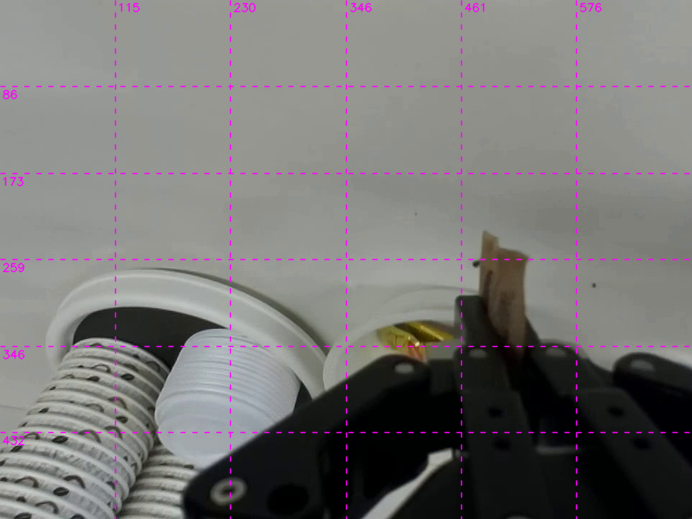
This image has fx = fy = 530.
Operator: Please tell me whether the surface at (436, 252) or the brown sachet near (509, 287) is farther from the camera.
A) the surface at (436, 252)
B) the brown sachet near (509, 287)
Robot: A)
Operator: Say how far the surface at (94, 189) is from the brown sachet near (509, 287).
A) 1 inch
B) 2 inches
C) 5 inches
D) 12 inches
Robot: D)
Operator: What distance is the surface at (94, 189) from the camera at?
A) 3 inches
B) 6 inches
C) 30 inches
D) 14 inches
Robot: D)
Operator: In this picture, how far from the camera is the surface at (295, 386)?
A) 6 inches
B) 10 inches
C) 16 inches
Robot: C)
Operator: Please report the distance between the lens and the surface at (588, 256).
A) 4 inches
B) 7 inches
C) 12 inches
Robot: C)
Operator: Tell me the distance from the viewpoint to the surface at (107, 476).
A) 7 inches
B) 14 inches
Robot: B)
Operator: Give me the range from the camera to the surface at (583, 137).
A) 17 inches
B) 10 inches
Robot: B)
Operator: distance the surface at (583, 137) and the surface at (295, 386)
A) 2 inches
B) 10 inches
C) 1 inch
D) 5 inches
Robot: B)
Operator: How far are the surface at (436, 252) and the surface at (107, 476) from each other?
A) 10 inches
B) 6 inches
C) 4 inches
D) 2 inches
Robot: A)
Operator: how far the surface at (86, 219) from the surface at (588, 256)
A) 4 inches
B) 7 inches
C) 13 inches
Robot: C)
